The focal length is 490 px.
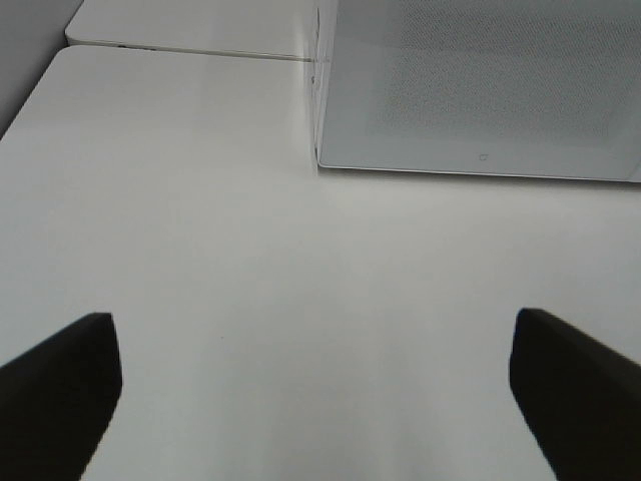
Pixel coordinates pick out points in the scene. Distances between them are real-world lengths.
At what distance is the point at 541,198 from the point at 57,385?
1.633 feet

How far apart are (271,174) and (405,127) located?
0.471ft

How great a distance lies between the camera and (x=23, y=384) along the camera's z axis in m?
0.09

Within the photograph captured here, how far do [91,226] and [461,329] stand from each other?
0.33 meters

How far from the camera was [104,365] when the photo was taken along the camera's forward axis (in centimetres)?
11.1

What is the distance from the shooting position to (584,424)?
9.4 centimetres

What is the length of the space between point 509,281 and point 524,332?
0.34 metres

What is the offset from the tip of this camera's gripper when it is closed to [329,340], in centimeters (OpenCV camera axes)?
(0.8, 6.3, 26.5)

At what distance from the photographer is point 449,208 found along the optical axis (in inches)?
19.22

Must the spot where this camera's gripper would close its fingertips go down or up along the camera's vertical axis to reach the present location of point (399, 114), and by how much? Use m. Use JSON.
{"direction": "up", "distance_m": 0.125}

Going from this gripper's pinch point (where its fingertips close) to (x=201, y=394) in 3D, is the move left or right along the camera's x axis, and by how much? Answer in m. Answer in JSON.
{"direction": "left", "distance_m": 0.082}

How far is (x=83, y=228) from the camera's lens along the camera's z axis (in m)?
0.45

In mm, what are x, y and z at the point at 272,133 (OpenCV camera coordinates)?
(-51, -95, 554)

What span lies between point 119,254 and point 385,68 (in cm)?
27.5

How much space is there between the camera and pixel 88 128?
540 millimetres

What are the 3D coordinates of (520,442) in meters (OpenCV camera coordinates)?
(0.137, 0.153, 0.341)

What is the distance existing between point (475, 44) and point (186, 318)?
0.31 meters

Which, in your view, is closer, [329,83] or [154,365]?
[154,365]

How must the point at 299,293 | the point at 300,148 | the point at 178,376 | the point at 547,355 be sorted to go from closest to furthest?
the point at 547,355 → the point at 178,376 → the point at 299,293 → the point at 300,148

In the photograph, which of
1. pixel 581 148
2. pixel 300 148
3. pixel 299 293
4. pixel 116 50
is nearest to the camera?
pixel 299 293

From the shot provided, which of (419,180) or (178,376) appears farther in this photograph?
(419,180)

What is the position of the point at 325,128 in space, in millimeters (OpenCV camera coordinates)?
(6, -83, 453)

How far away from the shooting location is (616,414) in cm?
8.4

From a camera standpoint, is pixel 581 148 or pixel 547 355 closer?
pixel 547 355

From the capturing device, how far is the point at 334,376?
14.39 inches

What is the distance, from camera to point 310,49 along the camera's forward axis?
648 millimetres

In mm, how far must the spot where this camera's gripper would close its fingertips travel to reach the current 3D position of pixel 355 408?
253
